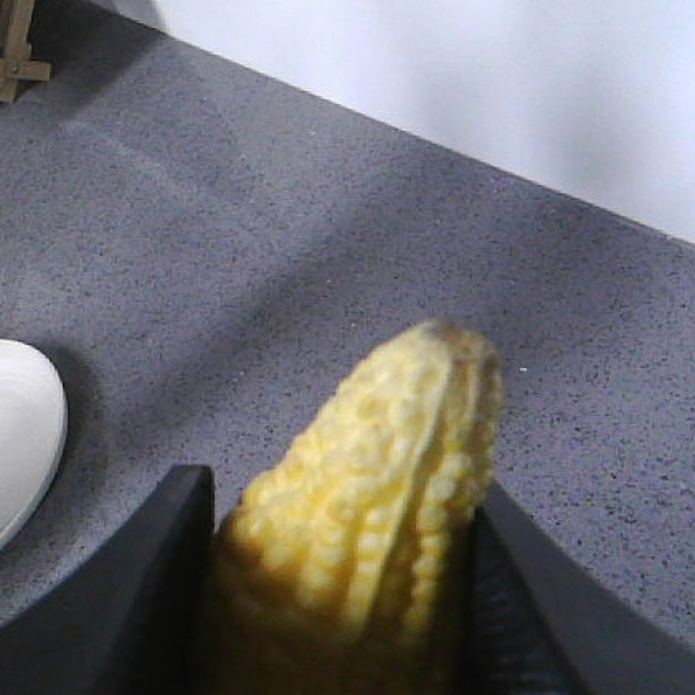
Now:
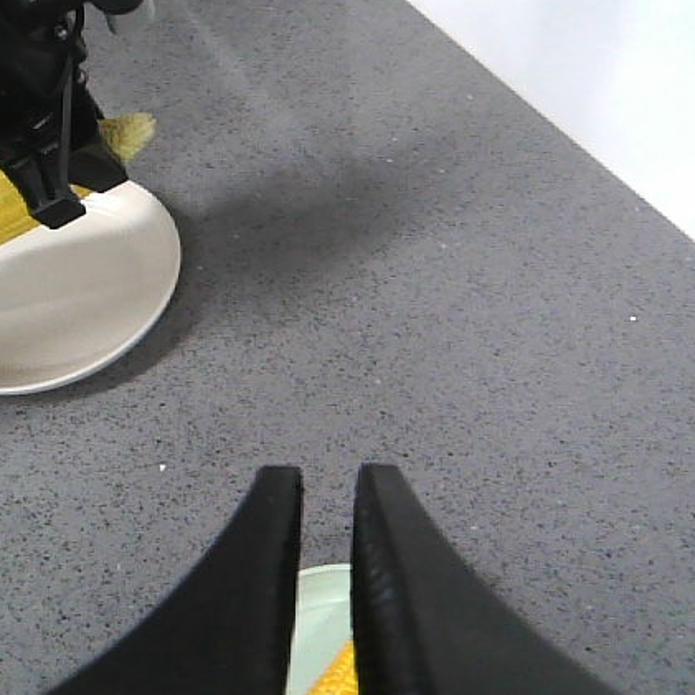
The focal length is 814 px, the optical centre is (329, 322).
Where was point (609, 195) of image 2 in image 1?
[462, 175]
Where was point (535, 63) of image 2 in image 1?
[353, 78]
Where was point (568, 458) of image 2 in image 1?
hidden
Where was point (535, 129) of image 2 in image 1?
[381, 138]
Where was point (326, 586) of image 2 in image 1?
hidden
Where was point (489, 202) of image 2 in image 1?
[350, 227]
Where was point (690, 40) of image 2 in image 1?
[446, 9]
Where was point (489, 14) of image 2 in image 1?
[298, 49]
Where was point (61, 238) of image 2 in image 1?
out of view
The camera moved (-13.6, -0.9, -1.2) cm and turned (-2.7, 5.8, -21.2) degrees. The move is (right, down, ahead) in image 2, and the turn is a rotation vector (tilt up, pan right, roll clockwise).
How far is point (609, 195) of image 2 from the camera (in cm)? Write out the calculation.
Same point in image 1: (462, 175)
Lens distortion: small
Without the rotation = (462, 175) rotated by (2.7, -5.8, 21.2) degrees = (432, 181)
Parallax in x = 432 - 609 = -177 px
Pixels from centre = 432 - 329 = 103 px
Depth = (focal length × move right - pixels from centre × move ahead) / parallax = (814 × (-13.6) - 103 × (-1.2)) / (-177) = (-11070.4 - (-123.6)) / (-177) = -10946.8 / (-177) = 61.8 cm
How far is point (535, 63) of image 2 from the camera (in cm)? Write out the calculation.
Same point in image 1: (353, 78)
Lens distortion: small
Without the rotation = (353, 78) rotated by (2.7, -5.8, 21.2) degrees = (367, 48)
Parallax in x = 367 - 535 = -168 px
Pixels from centre = 367 - 329 = 38 px
Depth = (focal length × move right - pixels from centre × move ahead) / parallax = (814 × (-13.6) - 38 × (-1.2)) / (-168) = (-11070.4 - (-45.6)) / (-168) = -11024.8 / (-168) = 65.6 cm
